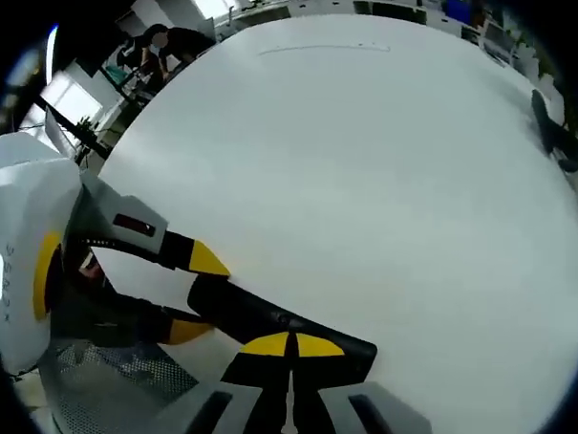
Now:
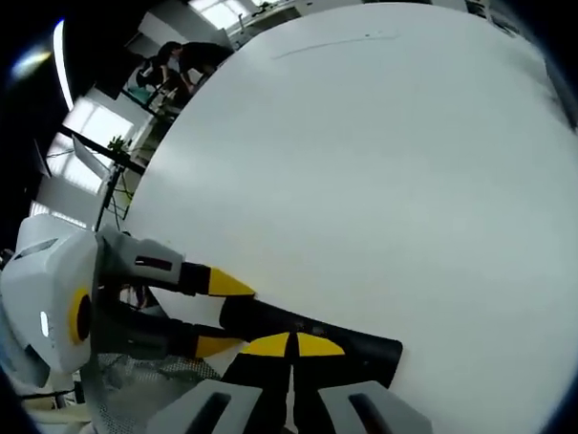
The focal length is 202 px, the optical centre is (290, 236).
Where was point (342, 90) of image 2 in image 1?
[327, 92]
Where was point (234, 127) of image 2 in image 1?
[213, 114]
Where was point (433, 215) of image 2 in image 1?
[406, 209]
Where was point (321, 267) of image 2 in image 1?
[300, 251]
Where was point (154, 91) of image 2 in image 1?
[130, 73]
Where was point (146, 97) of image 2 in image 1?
[121, 79]
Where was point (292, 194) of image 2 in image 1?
[271, 181]
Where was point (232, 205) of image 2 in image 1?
[206, 188]
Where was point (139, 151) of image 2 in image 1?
[105, 134]
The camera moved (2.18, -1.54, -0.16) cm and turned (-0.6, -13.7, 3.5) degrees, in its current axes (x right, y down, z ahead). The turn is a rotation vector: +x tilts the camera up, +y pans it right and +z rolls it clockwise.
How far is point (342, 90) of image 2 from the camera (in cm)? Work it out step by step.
Match in image 1: (327, 92)
Lens distortion: too large to triangulate
Depth by eye ≈ 20.1 cm
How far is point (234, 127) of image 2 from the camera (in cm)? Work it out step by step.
Match in image 1: (213, 114)
Lens distortion: too large to triangulate
Depth by eye ≈ 29.4 cm
